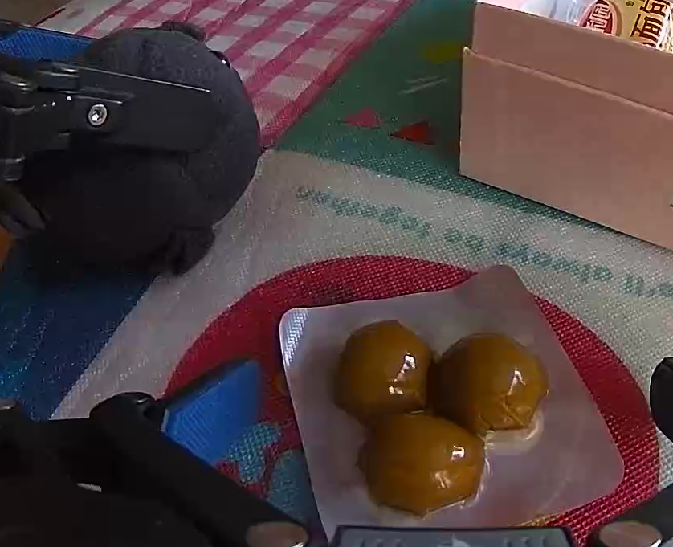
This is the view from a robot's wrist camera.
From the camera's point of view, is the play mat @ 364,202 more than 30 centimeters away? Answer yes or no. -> no
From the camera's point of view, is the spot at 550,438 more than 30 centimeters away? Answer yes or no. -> no
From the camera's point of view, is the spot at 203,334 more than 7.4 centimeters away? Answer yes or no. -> yes
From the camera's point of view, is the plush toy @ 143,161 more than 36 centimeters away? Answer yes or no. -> no
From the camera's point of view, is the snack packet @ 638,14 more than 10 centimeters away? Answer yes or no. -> yes
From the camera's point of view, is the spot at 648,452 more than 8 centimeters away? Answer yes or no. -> yes
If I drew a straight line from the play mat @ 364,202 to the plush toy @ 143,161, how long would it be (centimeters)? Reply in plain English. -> 8.3 centimeters or so.
